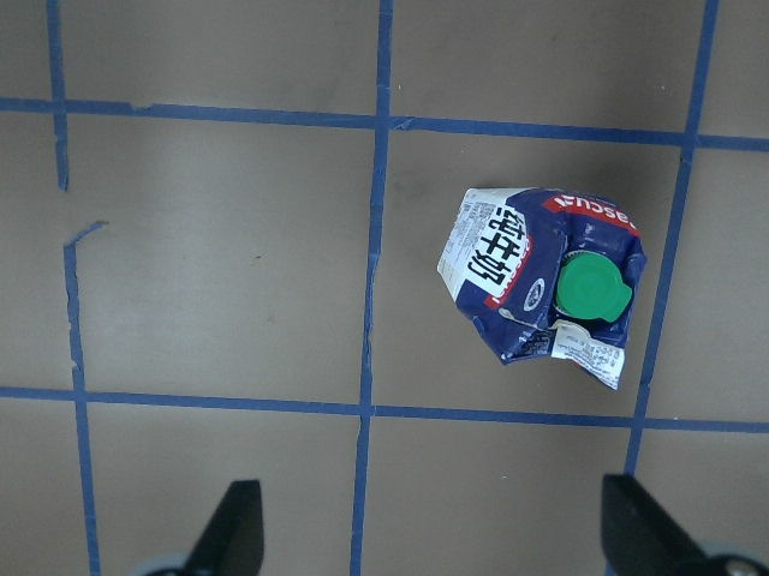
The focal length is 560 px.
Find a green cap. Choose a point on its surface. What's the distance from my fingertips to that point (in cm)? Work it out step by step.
Where the fingertips would meet: at (428, 489), depth ≈ 16.0 cm
Green cap: at (591, 291), depth ≈ 25.9 cm
Forward = object depth - fingertip depth = 25.9 - 16.0 = 9.9 cm
Right of the fingertips ≈ 8.3 cm
Down from the fingertips ≈ -5.6 cm
Straight-line distance = √(forward² + right² + down²) = √(9.9² + 8.3² + (-5.6)²) = 14.1 cm
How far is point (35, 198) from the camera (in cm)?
43.5
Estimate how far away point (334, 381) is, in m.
0.473
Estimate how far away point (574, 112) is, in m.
0.421
